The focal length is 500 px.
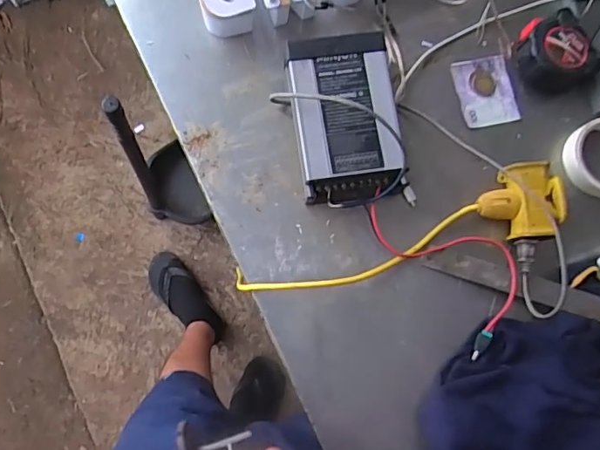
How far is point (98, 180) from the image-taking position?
1.330 m

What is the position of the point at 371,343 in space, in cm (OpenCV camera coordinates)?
(7.9, 13.1, 56.0)

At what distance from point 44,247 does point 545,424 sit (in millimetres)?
1199

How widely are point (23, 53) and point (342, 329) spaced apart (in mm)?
1300

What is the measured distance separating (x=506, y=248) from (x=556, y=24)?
10.74 inches

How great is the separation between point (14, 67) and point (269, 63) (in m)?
1.096

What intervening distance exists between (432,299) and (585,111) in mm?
303

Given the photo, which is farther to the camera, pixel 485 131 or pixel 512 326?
pixel 485 131

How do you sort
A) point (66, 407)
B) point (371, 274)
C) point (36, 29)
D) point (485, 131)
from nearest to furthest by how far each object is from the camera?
point (371, 274), point (485, 131), point (66, 407), point (36, 29)

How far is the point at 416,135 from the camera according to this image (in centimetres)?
59.3

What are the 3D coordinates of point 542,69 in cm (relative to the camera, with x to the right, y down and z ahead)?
(27.9, -18.0, 60.0)

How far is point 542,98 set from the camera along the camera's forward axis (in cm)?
62.6

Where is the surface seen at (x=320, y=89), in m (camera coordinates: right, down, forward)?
(0.022, -0.148, 0.550)

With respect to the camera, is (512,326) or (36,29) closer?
(512,326)

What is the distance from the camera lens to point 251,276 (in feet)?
1.823

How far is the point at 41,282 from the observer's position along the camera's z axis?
49.74 inches

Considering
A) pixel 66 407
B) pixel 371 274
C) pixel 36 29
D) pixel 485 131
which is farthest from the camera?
pixel 36 29

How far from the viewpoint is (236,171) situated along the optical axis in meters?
0.578

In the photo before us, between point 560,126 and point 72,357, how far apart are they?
117.7 centimetres

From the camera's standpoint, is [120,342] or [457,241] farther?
[120,342]

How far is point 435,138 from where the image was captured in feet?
1.925

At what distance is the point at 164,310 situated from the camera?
1287mm

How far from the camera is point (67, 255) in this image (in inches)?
50.43
